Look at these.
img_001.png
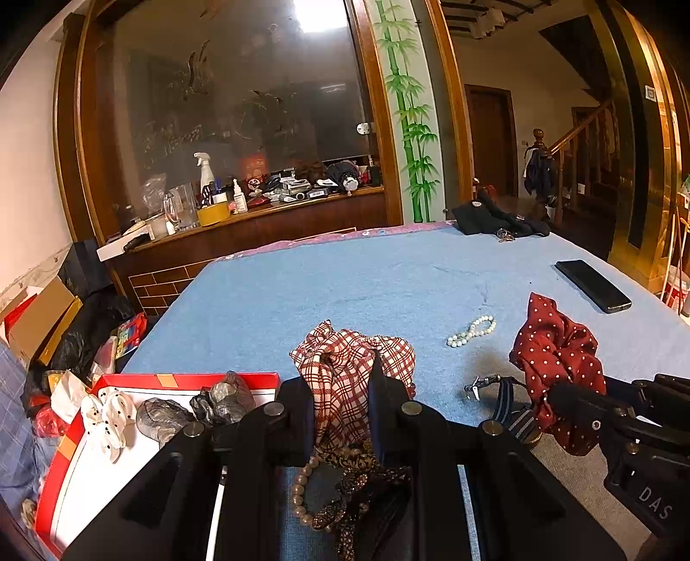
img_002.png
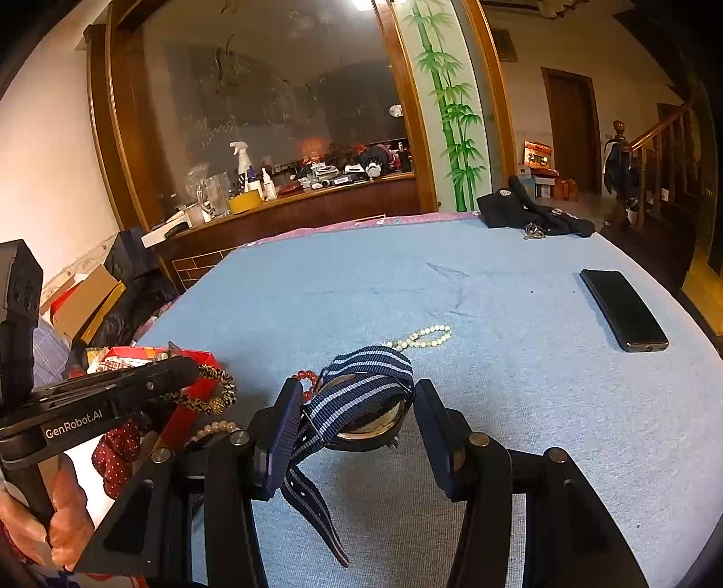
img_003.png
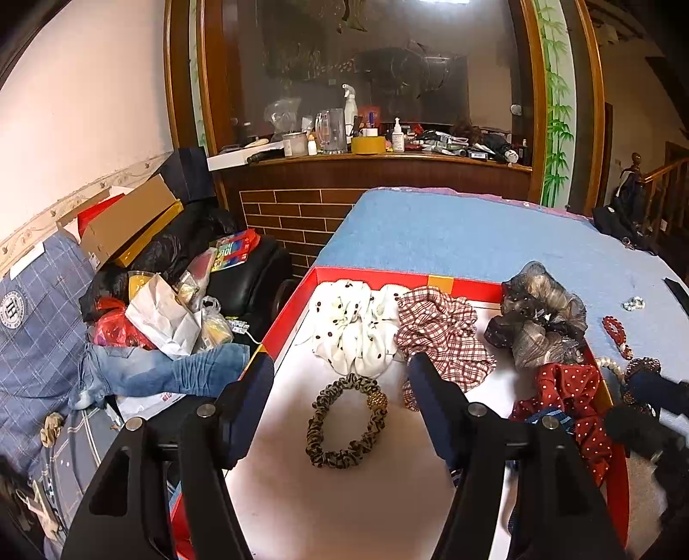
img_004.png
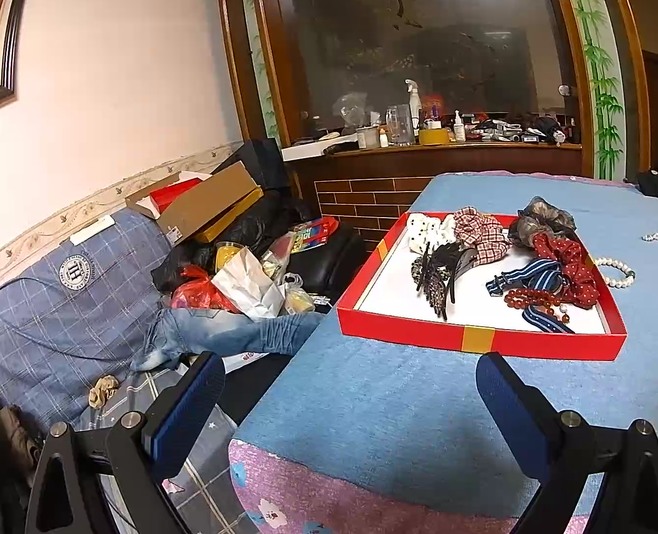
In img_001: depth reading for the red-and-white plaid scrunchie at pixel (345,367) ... 10.4cm.
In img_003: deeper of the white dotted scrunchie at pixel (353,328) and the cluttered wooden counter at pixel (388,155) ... The cluttered wooden counter.
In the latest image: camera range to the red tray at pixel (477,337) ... 21.3cm.
